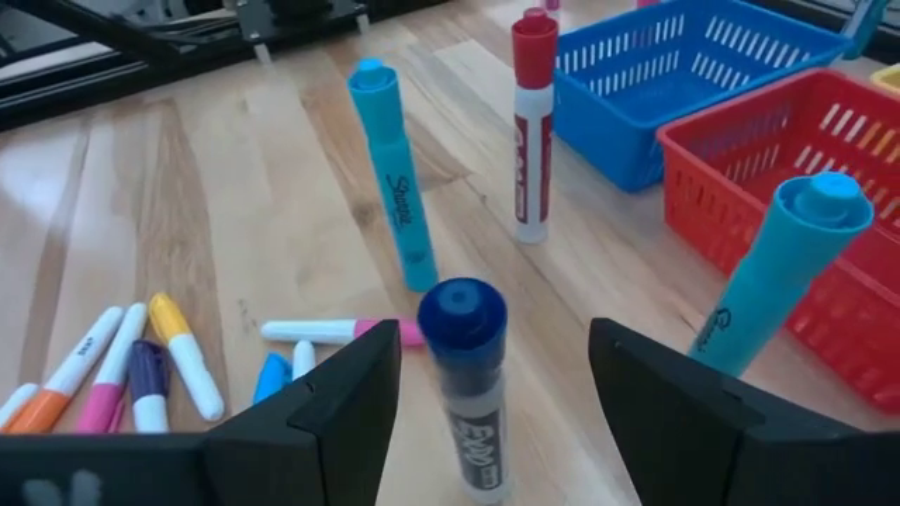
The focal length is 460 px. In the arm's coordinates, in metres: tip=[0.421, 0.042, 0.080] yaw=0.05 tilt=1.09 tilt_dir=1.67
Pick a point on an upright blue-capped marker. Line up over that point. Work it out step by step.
Upright blue-capped marker: pixel (464, 368)
Going straight down, the gripper lands at: (495, 332)
Error right in the image ≈ -0.007 m
Error up in the image ≈ -0.015 m
Image right, in the arm's axes = (cos(yaw), sin(yaw)) = (cos(0.05), sin(0.05)) = (0.999, 0.050)
Image up, in the arm's axes = (-sin(yaw), cos(yaw)) = (-0.050, 0.999)
Move = error right × image right + error up × image up = -0.007 × (0.999, 0.050) + (-0.015) × (-0.050, 0.999) = (-0.006, -0.015) m
Goal = tip + move = (0.421, 0.042) + (-0.006, -0.015) = (0.415, 0.027) m
Distance to move = √((-0.006)² + (-0.015)²) = 0.016 m
Lined up to begin with (within 0.02 m)? 0.016 < 0.02, so yes
